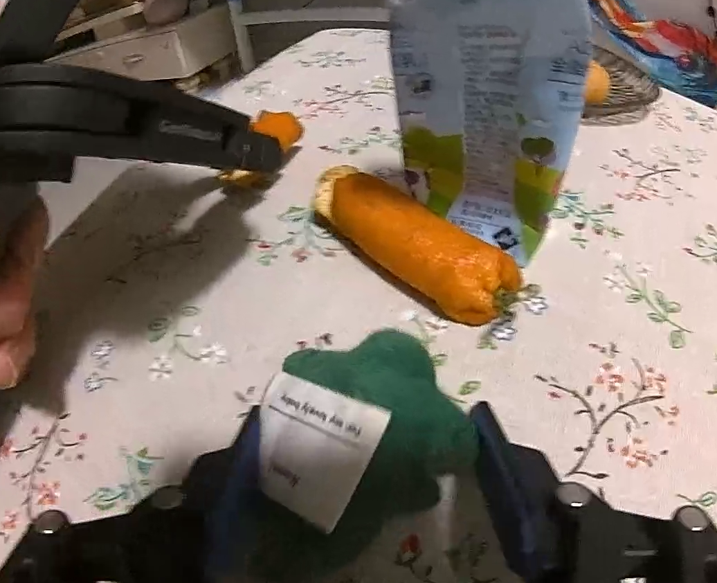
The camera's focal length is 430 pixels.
Tell me the distance between the green plush toy @ column 392, row 379 and the surface at column 216, row 186. No need to be exact. Write numbers in words.
fifteen centimetres

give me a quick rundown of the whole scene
A gripper is positioned around a green plush toy over a floral-patterned cloth. Behind it are an orange carrot-shaped item and an upright printed packet, with a wicker basket further back. A black tool or arm comes in from the left, with part of a hand visible below it.

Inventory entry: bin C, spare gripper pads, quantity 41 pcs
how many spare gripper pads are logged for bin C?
41 pcs

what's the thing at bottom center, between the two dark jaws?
It's a green plush toy with a white fabric tag on it.

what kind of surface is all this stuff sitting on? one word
Tablecloth

I'd like the distance from the camera to the green plush toy @ column 392, row 379. No need to be exact. Write numbers in words.
eleven centimetres

